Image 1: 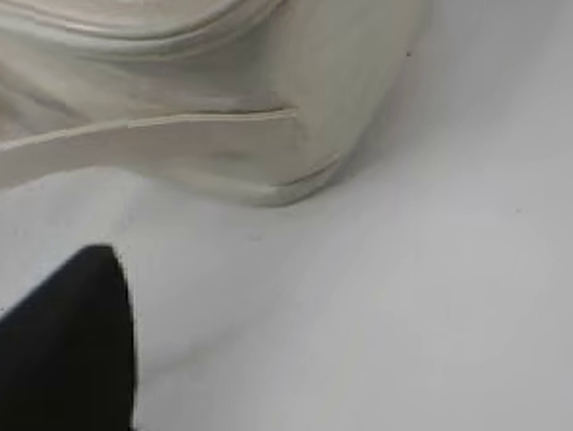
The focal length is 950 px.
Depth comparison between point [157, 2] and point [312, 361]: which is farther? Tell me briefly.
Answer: The more distant is point [312, 361].
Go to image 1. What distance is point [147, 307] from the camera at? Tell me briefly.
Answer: 36.5 centimeters.
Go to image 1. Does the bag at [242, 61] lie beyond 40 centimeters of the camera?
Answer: no
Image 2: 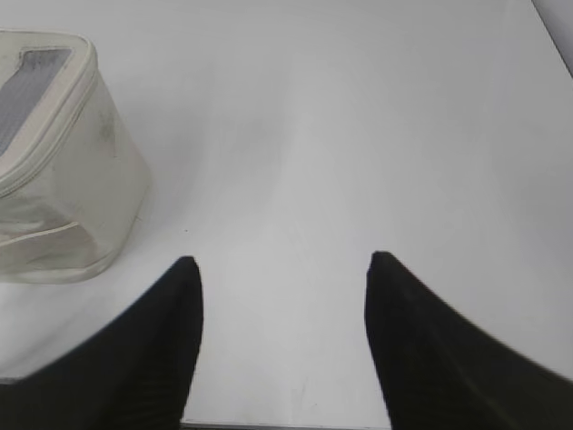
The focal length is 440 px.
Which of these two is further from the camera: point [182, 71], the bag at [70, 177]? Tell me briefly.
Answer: Point [182, 71], by depth.
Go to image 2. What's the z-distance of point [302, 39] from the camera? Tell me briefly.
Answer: About 53.2 centimeters from the camera.
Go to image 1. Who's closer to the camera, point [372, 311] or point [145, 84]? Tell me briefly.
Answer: It's point [145, 84].
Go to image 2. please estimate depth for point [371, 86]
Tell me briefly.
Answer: Depth: 48.4 centimeters.
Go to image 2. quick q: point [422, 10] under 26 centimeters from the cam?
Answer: no
